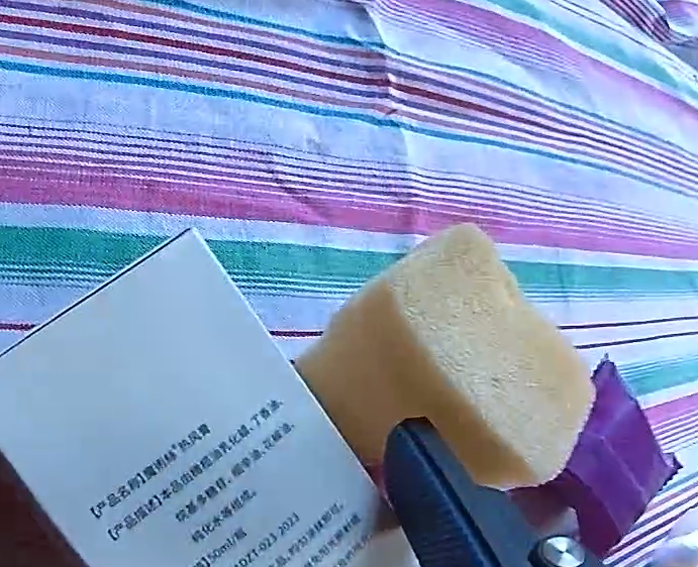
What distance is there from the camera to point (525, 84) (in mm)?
261

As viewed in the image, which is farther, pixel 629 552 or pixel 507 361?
pixel 629 552

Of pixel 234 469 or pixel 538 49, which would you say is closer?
pixel 234 469

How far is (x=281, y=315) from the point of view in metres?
0.167

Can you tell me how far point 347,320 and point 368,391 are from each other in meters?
0.015

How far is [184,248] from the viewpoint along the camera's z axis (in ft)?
0.346

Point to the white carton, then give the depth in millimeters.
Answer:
(194, 507), 94 millimeters

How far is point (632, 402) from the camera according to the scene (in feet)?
0.638

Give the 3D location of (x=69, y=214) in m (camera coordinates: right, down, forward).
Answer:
(-0.068, -0.017, 0.141)

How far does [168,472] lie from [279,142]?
4.50 inches

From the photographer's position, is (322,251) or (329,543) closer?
(329,543)

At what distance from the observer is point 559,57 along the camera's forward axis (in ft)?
0.933

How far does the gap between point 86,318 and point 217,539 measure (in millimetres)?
43

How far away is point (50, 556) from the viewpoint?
0.389ft

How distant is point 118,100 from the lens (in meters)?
0.156

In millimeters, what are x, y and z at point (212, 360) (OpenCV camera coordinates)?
(-23, 13, 103)

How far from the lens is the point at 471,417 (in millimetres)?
116

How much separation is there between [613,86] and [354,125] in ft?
0.642
